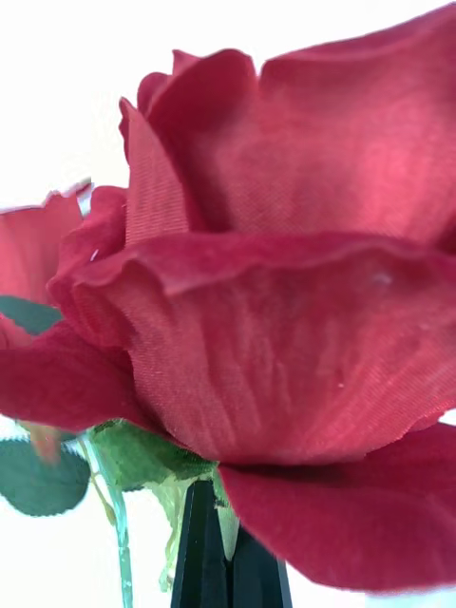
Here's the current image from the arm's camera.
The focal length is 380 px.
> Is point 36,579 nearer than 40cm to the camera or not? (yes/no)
yes
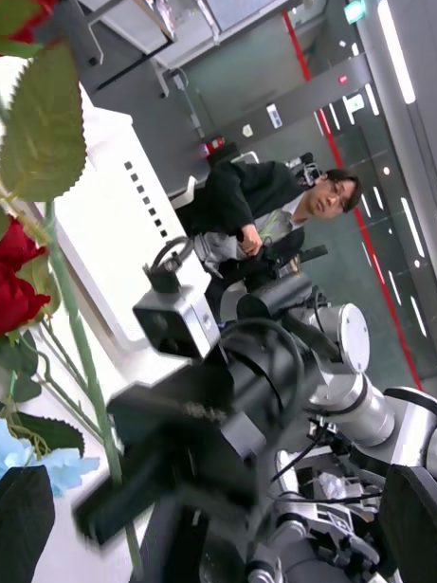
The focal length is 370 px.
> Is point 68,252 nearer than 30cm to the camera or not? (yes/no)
no
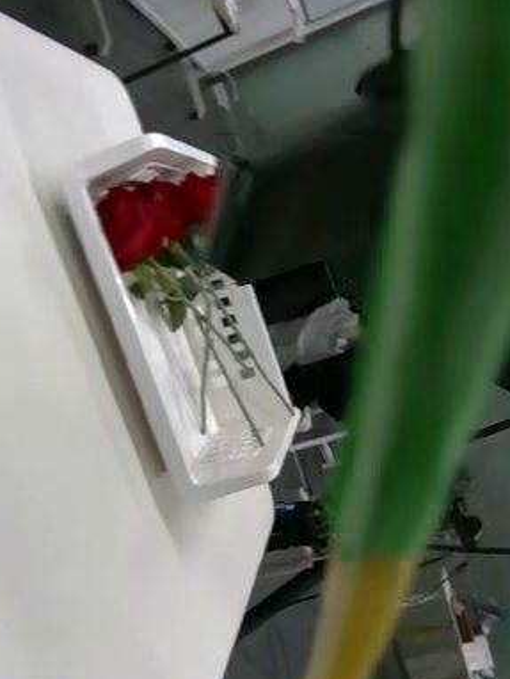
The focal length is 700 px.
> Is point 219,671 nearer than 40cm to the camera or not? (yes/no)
no
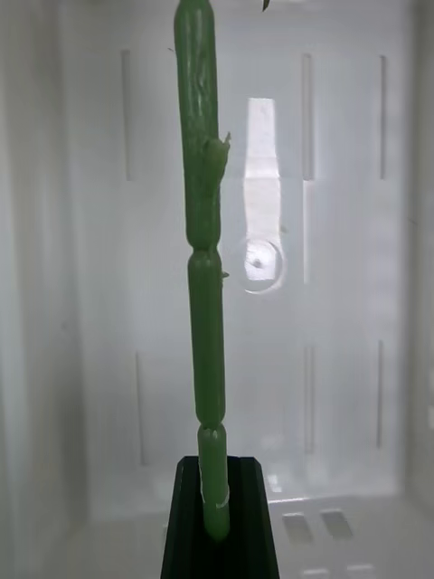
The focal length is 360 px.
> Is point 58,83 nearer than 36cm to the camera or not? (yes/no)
yes
